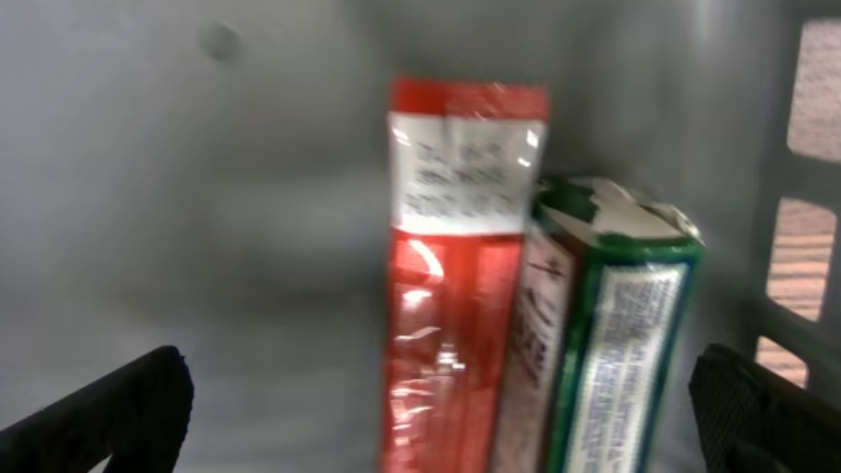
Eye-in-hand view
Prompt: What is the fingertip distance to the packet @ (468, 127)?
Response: My estimate: 5 centimeters.

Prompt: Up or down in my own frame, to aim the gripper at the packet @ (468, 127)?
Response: It's up.

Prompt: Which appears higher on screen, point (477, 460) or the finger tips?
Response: In the picture, the finger tips appear higher than point (477, 460).

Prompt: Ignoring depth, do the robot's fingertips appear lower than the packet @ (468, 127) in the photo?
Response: Yes.

